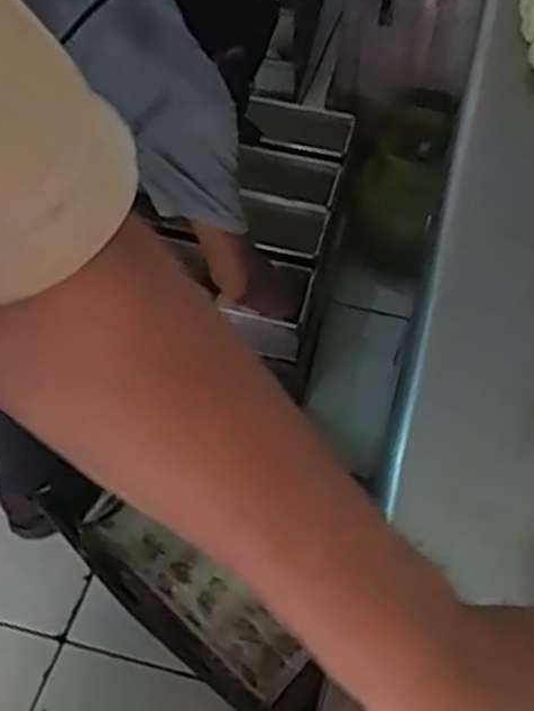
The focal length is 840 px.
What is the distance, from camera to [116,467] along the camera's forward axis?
0.30 meters

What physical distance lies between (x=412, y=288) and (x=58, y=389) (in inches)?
59.93

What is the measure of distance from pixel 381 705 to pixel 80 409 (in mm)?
150

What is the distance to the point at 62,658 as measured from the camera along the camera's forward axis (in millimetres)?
1296

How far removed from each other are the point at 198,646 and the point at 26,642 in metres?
0.29

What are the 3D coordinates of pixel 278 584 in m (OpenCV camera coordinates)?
(0.004, 0.083, 0.295)

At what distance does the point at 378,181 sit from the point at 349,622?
5.045 feet

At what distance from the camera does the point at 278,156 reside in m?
1.75

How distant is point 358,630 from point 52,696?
3.650 ft

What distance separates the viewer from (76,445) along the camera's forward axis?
0.30 metres

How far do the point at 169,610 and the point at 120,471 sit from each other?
101.7 cm

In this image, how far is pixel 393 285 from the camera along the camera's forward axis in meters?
1.78

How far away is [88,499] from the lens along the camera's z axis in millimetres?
1283

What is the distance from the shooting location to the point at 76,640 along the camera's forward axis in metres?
1.31

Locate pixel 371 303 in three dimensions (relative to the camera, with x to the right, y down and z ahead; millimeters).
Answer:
(231, -110, 1821)

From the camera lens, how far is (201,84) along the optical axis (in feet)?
3.25

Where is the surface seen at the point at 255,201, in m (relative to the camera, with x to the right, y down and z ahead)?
(-0.020, -0.285, 1.592)

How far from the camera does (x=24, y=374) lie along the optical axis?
11.59 inches
